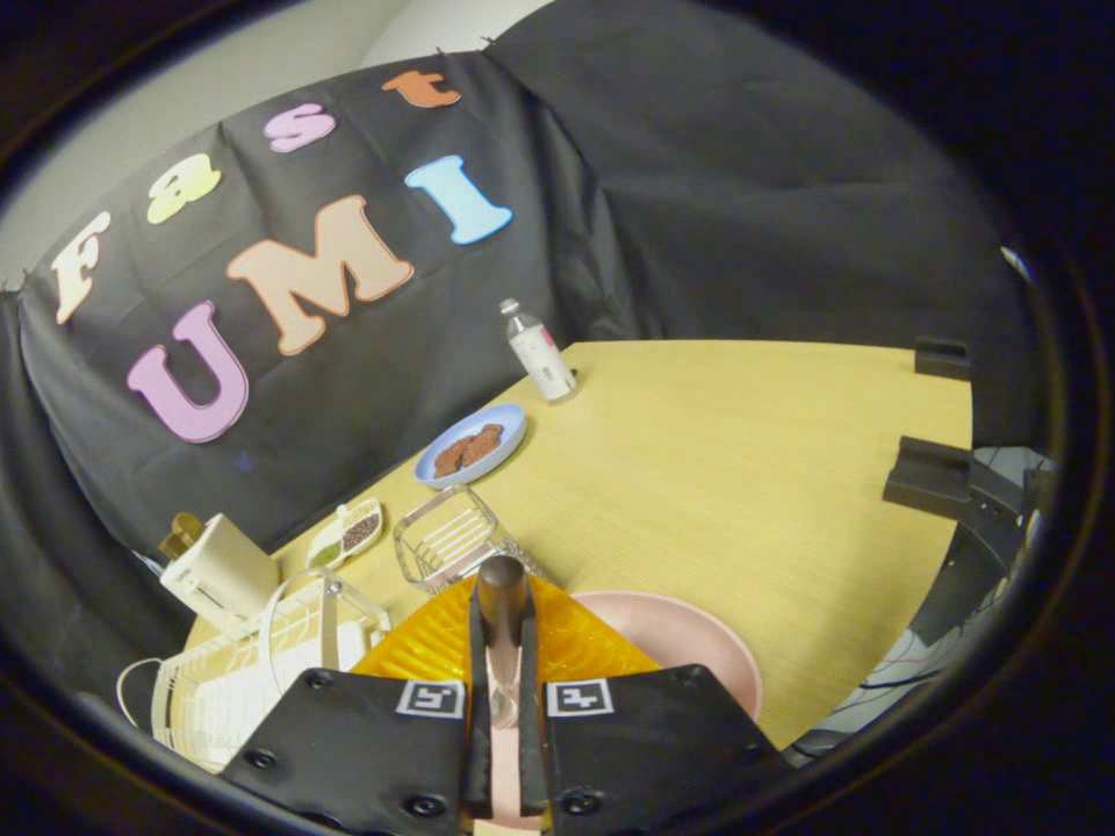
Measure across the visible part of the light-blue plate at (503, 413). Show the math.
True span ≈ 21.4 cm
Edges: (418, 480), (525, 416)
Apparent span = √((525 − 418)² + (480 − 416)²) = 125 px
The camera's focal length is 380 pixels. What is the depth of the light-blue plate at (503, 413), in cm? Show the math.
Depth = focal length × true span ÷ apparent span = 380 × 21.4 ÷ 125 = 65.1 cm
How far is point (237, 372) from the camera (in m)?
0.706
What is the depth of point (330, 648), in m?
0.215
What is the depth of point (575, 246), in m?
0.932
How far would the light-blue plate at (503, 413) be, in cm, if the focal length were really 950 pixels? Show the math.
Depth = focal length × true span ÷ apparent span = 950 × 21.4 ÷ 125 = 162.6 cm
